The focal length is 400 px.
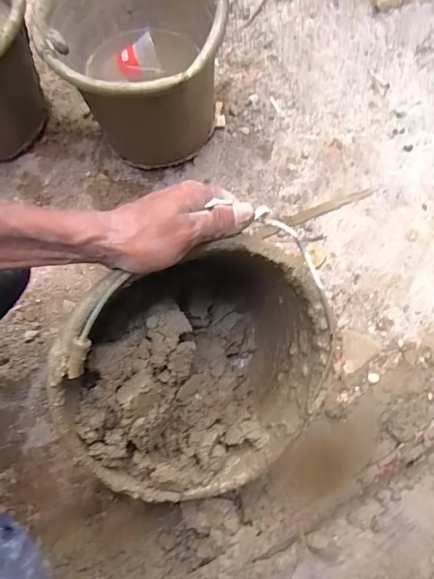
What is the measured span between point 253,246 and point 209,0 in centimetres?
53.5

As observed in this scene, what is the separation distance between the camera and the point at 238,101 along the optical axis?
0.843 m

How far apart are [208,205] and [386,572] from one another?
0.506m

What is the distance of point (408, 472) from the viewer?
20.93 inches

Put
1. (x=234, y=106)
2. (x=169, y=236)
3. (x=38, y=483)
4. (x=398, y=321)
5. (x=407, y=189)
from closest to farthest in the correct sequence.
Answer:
(x=169, y=236)
(x=38, y=483)
(x=398, y=321)
(x=407, y=189)
(x=234, y=106)

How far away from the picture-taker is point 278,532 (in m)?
0.477

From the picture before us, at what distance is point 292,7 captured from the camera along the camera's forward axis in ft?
3.135

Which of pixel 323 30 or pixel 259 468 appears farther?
pixel 323 30

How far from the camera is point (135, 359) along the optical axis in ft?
1.446

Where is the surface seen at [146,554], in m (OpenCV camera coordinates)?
(-0.101, 0.377, 0.509)

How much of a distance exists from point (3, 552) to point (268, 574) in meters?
0.354

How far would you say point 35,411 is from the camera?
1.967 ft

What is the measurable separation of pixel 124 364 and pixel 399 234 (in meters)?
0.520

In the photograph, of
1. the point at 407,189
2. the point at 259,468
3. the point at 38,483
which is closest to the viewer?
the point at 259,468

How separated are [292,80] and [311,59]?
7.3 cm

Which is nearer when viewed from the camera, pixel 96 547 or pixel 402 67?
pixel 96 547

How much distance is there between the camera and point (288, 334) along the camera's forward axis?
1.555 ft

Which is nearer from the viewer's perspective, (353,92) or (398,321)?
(398,321)

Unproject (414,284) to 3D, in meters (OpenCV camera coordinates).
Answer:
(0.315, 0.003, 0.670)

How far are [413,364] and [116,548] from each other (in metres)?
0.517

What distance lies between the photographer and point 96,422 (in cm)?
41.7

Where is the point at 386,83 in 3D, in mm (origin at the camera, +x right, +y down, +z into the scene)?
(329, -386, 891)

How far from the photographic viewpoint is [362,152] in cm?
78.7
